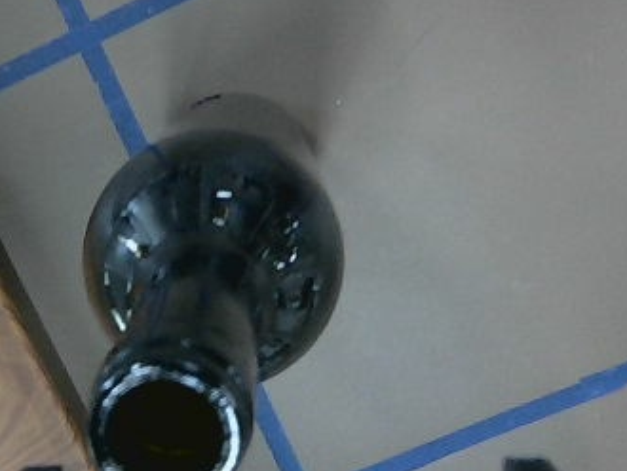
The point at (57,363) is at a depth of 0.41 meters.
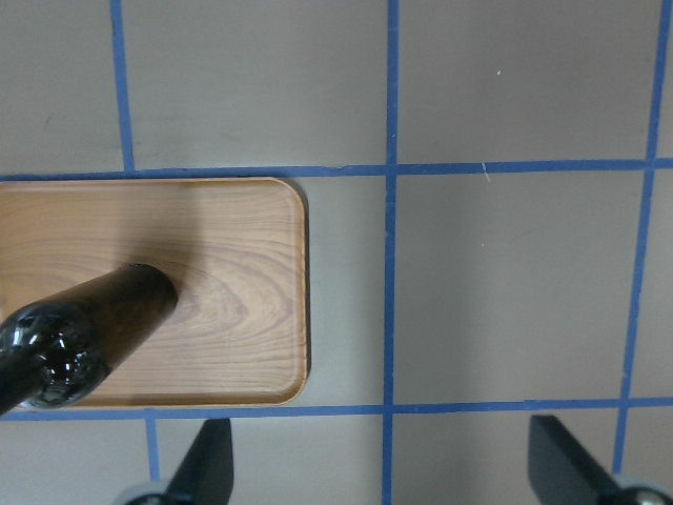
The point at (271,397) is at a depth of 0.49 meters.
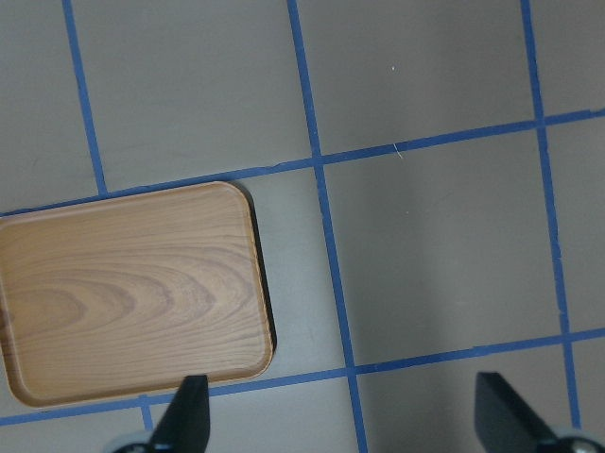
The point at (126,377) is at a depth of 0.51 meters.
